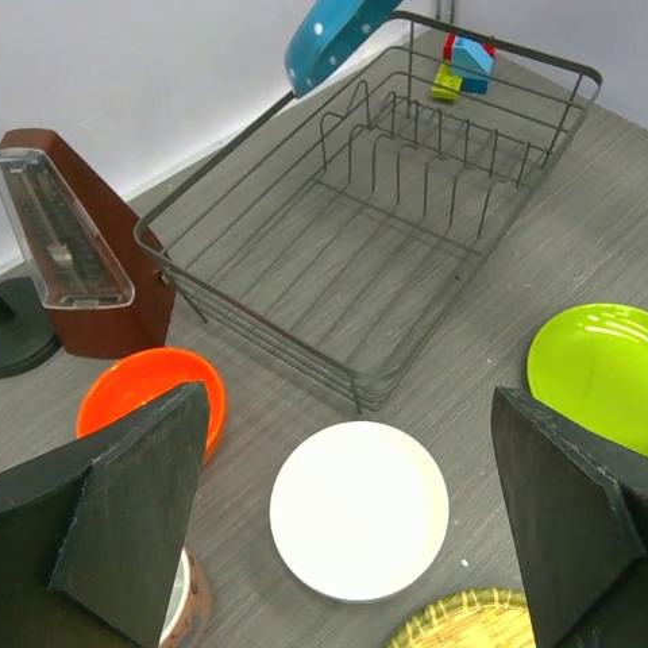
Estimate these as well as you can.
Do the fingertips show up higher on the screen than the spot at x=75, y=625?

Yes.

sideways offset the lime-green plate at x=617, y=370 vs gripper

It comes to 22.7 centimeters right.

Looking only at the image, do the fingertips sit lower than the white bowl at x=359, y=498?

No.

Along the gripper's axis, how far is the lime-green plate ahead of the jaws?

Around 20.9 centimeters forward.

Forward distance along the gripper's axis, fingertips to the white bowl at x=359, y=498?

The white bowl at x=359, y=498: 8.1 centimeters.

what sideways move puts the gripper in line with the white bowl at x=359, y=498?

Roughly 0.5 centimeters right.

